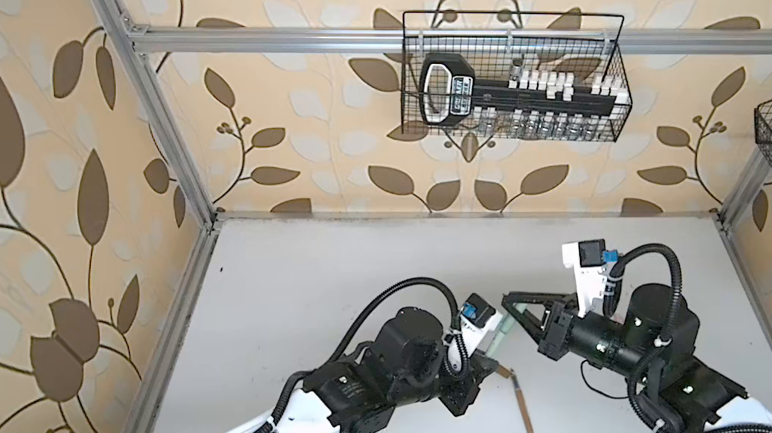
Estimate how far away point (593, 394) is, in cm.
67.7
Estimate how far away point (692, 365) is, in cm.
61.4
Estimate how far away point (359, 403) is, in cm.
55.7
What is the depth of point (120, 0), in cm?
90.1
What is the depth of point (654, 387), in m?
0.583
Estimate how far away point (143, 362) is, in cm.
102.3
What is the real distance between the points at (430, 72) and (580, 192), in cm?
52.3
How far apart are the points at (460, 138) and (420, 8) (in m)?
0.273
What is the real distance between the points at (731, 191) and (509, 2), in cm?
65.8
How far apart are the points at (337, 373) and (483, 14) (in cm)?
65.8
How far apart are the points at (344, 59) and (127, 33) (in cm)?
35.9
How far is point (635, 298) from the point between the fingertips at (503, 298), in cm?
18.7
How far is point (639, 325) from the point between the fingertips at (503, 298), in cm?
20.0
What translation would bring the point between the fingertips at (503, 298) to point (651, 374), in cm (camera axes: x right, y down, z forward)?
14.0, 7.4, -14.2
